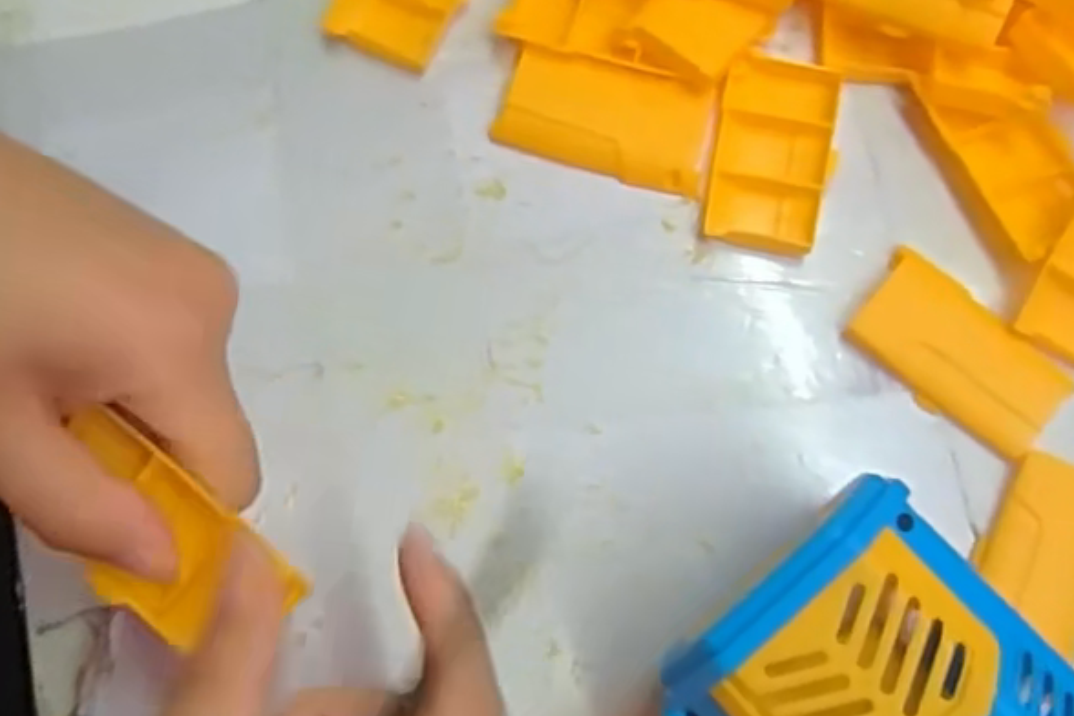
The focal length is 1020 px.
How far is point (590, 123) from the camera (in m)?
0.32
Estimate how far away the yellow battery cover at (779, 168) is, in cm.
32.3
